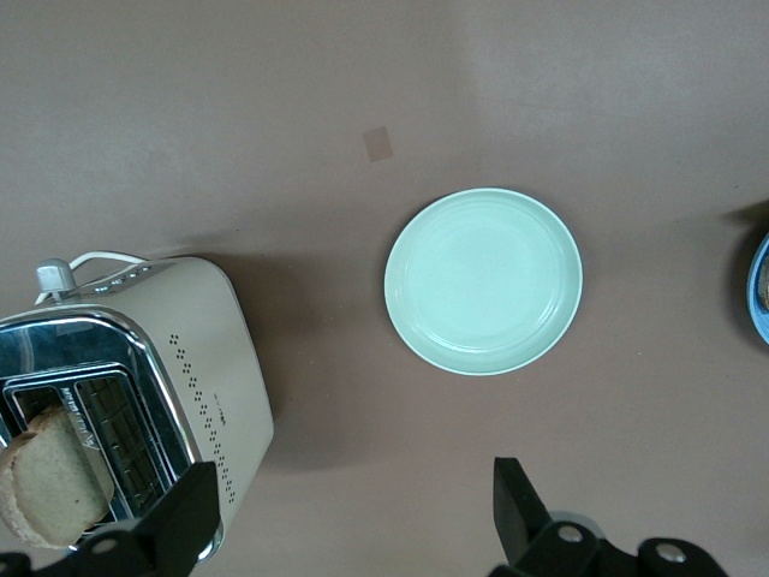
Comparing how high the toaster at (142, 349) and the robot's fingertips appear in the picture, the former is higher.
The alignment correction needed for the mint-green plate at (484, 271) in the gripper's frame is 4.3 in right and 2.3 in up.
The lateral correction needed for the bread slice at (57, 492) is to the left.
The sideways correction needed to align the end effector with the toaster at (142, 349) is 6.7 in left.
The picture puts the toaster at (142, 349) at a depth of 13.4 in.
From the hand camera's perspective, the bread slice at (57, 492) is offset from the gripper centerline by 4.3 in down.
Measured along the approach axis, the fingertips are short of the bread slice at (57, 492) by 7.3 in.
